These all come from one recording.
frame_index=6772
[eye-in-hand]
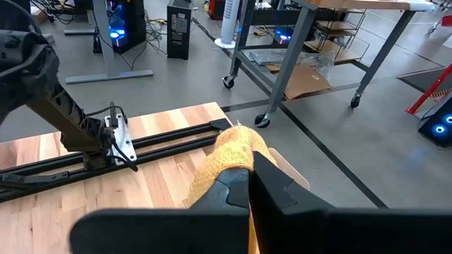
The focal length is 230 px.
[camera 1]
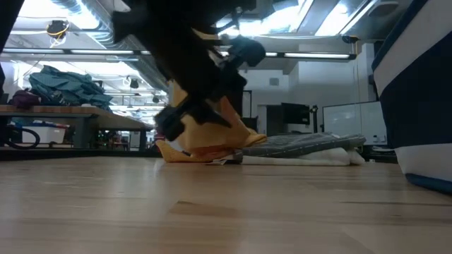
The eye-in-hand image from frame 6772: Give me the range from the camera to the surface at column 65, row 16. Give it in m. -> 2.80
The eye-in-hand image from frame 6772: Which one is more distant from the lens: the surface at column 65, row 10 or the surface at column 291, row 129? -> surface at column 65, row 10
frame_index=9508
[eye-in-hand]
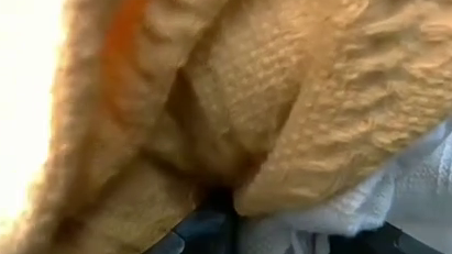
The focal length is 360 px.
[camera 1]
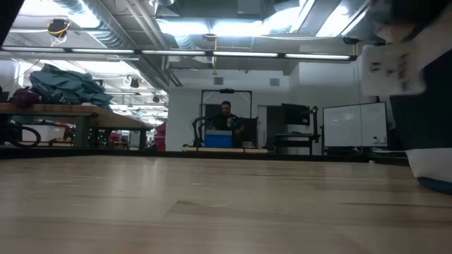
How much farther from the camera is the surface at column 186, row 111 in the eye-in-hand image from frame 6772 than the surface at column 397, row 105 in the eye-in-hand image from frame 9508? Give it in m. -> 0.73
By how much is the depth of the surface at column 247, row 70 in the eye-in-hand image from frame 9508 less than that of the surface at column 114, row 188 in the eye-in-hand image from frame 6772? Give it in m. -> 0.47
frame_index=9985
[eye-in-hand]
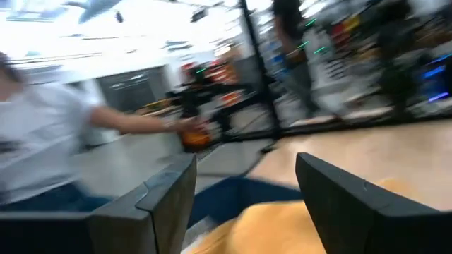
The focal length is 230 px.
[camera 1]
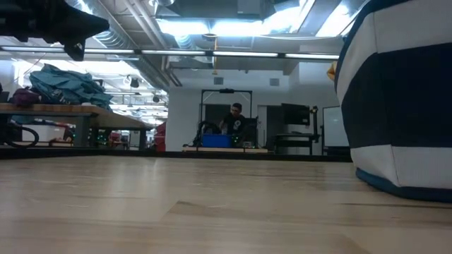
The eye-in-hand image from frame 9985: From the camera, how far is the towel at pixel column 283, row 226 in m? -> 0.22
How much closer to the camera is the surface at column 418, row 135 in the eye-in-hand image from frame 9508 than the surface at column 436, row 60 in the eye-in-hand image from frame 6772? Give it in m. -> 3.79
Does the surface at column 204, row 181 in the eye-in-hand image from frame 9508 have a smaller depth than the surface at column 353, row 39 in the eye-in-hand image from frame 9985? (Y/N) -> Y
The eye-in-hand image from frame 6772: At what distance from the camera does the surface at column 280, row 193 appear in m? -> 0.07
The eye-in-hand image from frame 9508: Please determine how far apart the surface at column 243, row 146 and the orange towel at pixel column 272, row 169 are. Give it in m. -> 0.01
